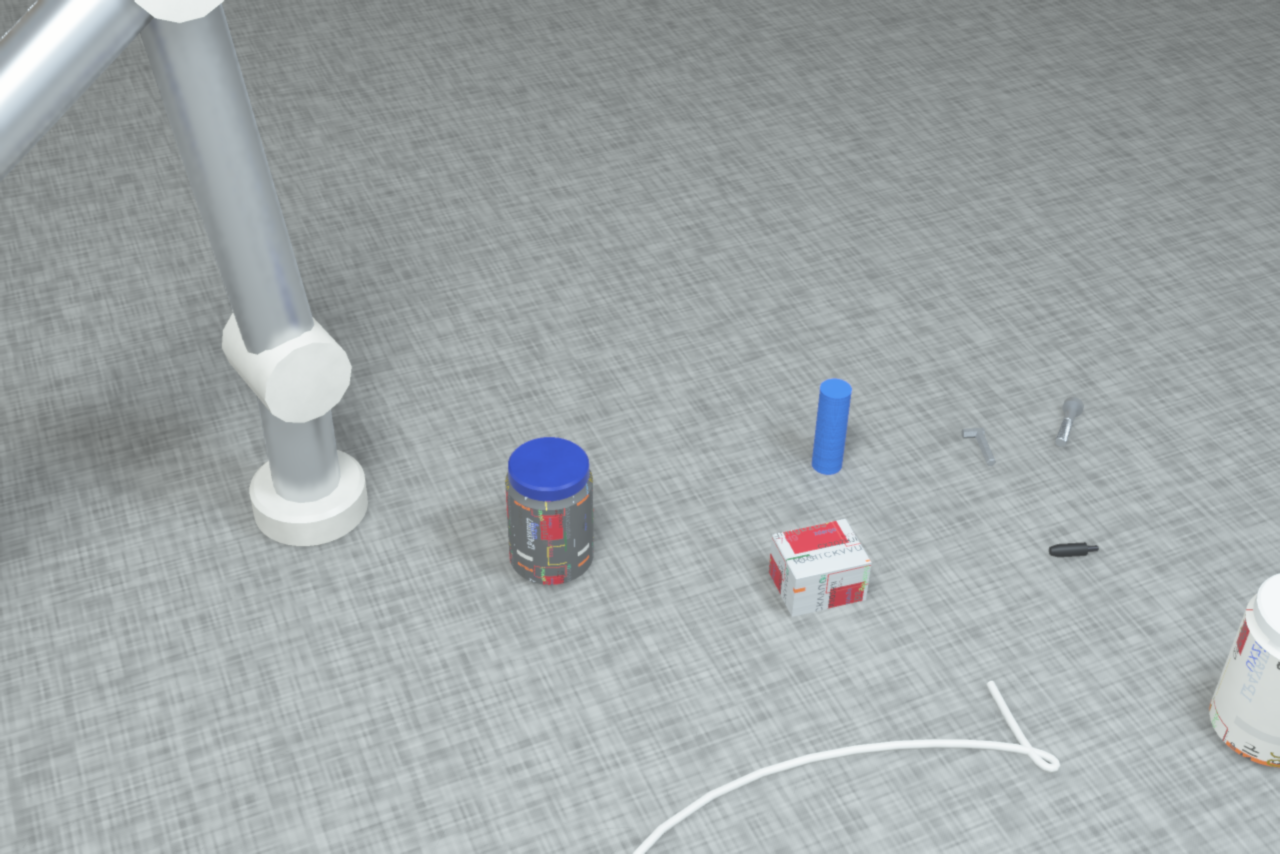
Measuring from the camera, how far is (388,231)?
1.723 m

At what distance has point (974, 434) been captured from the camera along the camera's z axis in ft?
4.800

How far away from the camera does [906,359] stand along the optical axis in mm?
1558

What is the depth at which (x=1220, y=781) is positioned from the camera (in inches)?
46.02

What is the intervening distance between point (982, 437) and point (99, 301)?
900 millimetres

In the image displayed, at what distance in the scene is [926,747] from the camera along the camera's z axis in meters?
1.186

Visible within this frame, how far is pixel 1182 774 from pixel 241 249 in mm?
803

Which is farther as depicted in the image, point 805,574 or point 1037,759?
point 805,574

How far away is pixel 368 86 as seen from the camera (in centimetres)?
197.5

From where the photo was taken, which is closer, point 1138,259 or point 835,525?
point 835,525

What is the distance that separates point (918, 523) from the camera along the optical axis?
4.521ft

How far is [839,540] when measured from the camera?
1.295 meters

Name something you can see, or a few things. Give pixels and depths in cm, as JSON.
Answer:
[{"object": "box", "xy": [819, 567], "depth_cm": 127.0}]

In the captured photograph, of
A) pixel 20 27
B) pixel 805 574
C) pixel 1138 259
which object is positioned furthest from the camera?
pixel 1138 259

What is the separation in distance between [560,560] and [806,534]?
0.671 ft

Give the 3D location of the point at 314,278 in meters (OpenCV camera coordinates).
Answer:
(-0.343, -0.156, 1.652)

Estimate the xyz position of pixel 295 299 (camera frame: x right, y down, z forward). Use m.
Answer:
(-0.267, -0.099, 1.214)

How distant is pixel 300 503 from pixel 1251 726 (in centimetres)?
77.8
